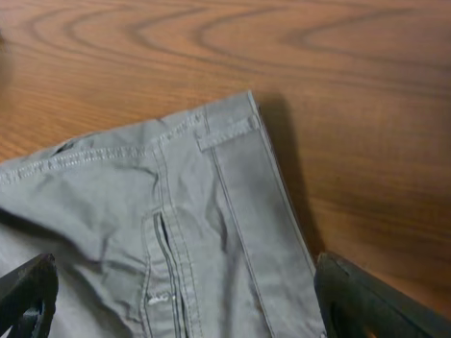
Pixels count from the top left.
How far across, left or right, is the grey shorts at [151, 202] from the jaws?
=> About 28 millimeters to the left, I think.
if the hand moves 280 millimeters straight ahead, does it still fall short of the grey shorts at [151, 202]
Answer yes or no.
=> no
